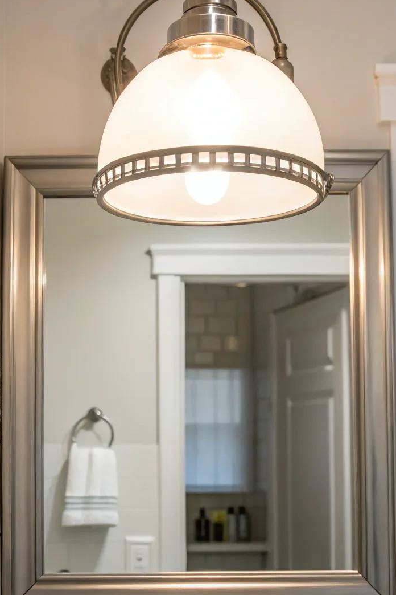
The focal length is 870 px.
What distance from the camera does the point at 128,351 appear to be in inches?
66.8

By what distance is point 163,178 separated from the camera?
1318 millimetres

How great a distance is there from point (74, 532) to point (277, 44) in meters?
0.96

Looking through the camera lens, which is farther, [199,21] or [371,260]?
[371,260]

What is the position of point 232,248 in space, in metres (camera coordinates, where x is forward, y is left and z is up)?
(1.72, -0.07, 0.10)

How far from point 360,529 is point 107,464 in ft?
1.63

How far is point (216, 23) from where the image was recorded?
1.14 m

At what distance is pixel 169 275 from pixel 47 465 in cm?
44

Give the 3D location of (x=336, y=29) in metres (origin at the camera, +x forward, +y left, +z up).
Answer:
(1.81, -0.28, 0.54)

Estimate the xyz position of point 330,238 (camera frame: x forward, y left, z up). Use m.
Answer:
(1.74, -0.26, 0.12)

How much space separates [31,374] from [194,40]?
0.77 meters

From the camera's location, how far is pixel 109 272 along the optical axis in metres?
1.72

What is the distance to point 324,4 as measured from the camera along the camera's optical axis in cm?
181

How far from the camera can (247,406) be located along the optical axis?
169 centimetres

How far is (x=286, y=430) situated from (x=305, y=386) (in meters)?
0.10

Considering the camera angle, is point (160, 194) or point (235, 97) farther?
point (160, 194)

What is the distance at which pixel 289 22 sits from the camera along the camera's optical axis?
180 centimetres

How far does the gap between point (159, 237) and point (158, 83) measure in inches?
24.4

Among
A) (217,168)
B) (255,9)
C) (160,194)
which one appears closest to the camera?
(217,168)

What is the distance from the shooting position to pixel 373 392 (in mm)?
1690

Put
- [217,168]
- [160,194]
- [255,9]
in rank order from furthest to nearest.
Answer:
[255,9] > [160,194] > [217,168]

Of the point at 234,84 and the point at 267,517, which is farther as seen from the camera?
the point at 267,517

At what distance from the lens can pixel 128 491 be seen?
5.45ft
